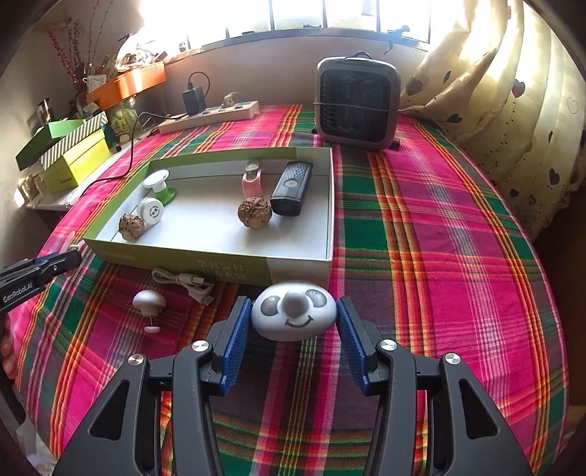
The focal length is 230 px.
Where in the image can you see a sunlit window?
(293,14)

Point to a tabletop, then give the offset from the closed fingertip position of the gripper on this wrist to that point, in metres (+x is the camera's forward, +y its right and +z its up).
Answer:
(439,227), offset (0.054, 0.142, 0.054)

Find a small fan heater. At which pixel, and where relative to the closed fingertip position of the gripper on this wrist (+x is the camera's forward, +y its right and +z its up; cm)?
(357, 106), offset (11.1, 8.3, 21.4)

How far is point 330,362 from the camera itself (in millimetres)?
120

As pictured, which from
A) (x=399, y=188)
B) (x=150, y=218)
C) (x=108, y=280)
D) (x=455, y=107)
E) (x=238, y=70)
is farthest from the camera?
(x=238, y=70)

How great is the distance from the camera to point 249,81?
507 millimetres

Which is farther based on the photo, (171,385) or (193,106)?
(193,106)

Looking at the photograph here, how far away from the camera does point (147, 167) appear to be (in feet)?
0.803

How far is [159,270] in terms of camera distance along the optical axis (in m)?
0.155

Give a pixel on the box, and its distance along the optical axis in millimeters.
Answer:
(293, 265), 130 millimeters

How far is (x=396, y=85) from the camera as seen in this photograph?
206 millimetres

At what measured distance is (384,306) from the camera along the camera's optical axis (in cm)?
14.0

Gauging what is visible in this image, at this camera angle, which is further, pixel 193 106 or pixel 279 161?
pixel 193 106

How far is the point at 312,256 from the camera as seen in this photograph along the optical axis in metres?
0.169

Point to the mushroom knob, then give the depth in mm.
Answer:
[149,301], 129 mm

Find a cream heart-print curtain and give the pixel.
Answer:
[513,91]

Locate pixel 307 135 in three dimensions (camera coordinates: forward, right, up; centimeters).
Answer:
(32.7, 2.6, 17.5)

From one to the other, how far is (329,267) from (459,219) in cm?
17.5

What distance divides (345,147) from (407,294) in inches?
8.98

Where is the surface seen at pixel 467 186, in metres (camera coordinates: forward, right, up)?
(0.232, 0.242, 0.081)

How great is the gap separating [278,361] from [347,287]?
0.068m

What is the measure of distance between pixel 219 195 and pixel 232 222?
50 mm

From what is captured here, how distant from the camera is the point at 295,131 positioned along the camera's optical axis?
0.346 m
